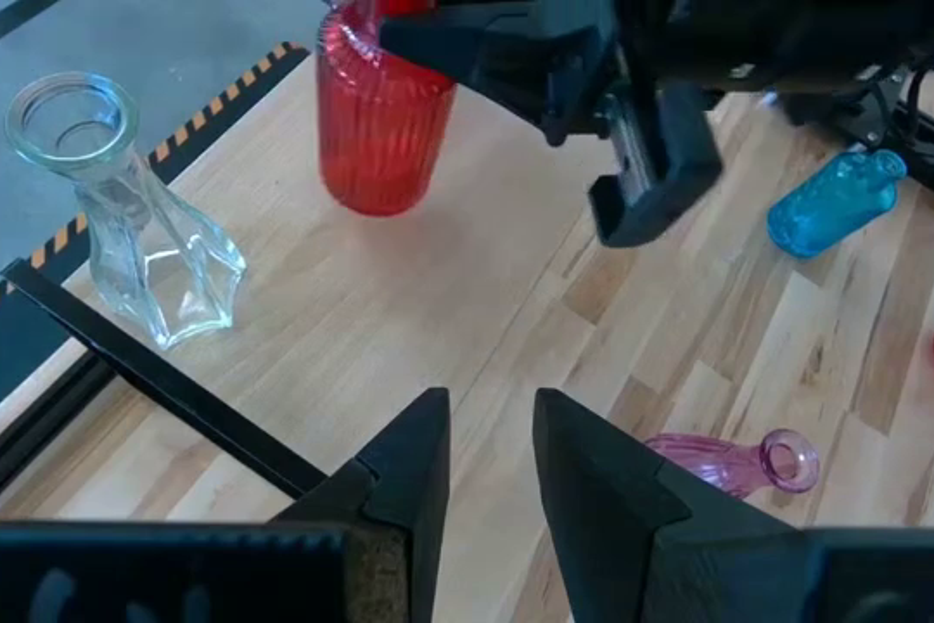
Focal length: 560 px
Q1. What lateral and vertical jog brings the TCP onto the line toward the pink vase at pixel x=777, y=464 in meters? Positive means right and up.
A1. (0.170, -0.125)

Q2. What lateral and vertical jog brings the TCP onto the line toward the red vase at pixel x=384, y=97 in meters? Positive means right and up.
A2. (-0.035, 0.061)

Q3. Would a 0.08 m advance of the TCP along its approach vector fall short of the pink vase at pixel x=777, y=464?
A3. Yes

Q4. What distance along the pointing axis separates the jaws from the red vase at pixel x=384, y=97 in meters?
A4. 0.139

